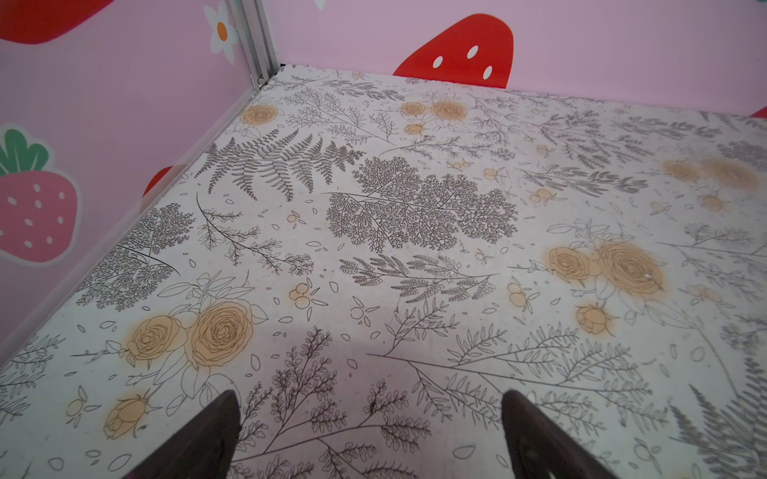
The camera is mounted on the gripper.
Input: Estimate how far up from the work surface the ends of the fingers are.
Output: 52 mm.
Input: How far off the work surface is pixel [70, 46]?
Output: 81 mm.
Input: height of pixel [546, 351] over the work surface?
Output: 0 mm.
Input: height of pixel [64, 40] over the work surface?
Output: 85 mm.
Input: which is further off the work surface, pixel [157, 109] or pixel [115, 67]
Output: Pixel [115, 67].
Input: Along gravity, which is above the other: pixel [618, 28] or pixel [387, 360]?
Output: Pixel [618, 28].
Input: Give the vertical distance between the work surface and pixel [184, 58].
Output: 38 mm.
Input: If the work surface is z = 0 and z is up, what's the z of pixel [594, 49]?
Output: 29 mm.
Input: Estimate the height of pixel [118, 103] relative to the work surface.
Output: 37 mm.
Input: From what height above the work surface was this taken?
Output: 158 mm.
